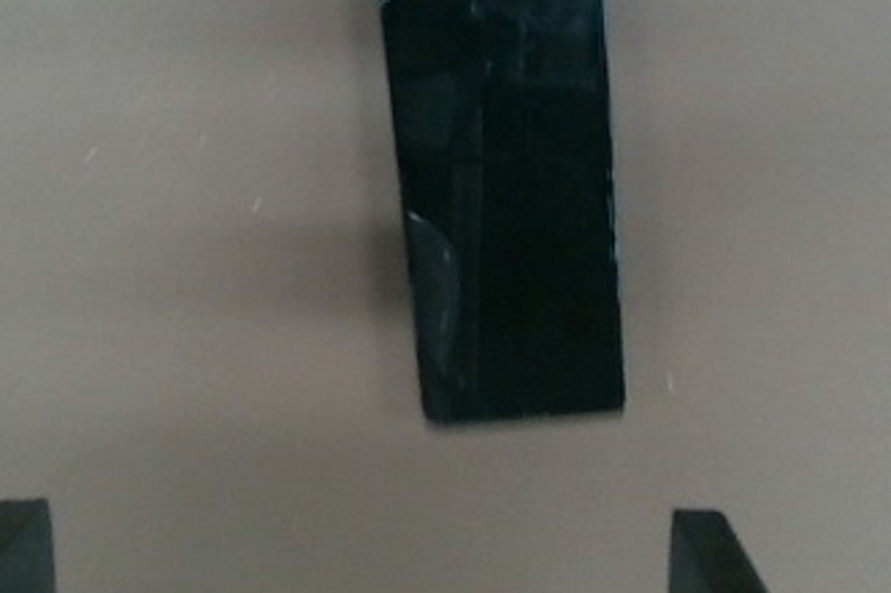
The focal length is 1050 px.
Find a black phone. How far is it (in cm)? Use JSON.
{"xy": [496, 58], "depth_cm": 32.9}
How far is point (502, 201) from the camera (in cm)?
34.1
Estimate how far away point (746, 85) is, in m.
0.347
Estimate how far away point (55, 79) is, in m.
0.336
